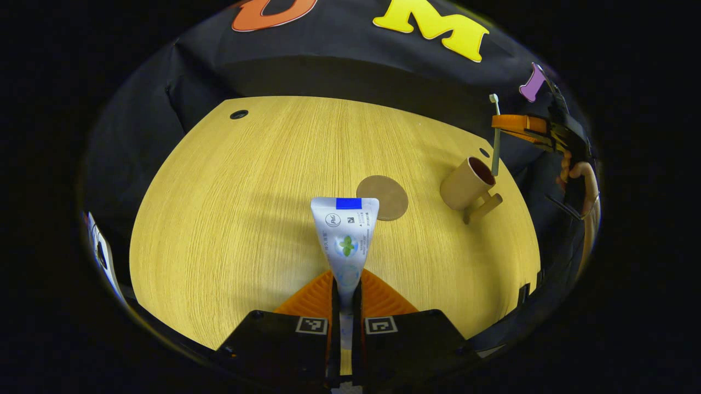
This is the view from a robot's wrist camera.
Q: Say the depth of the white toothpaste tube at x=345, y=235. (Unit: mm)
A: Roughly 104mm.
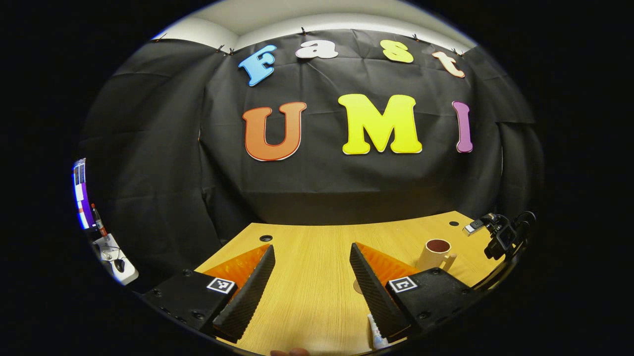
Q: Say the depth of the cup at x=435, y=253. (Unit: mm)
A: Roughly 240mm.
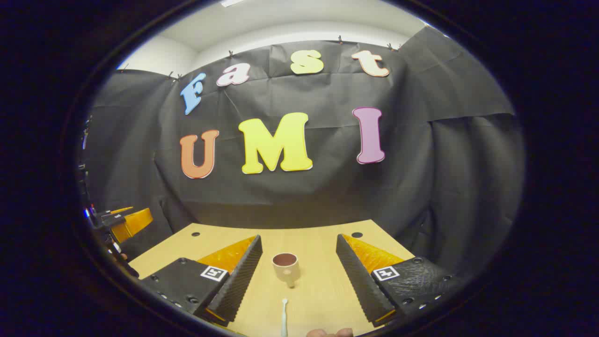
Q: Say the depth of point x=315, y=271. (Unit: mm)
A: Roughly 421mm.
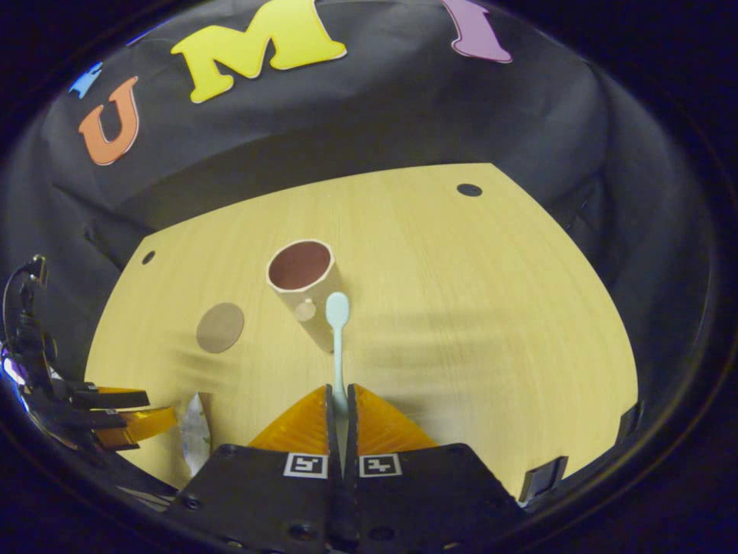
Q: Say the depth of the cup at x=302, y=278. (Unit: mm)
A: Roughly 299mm.
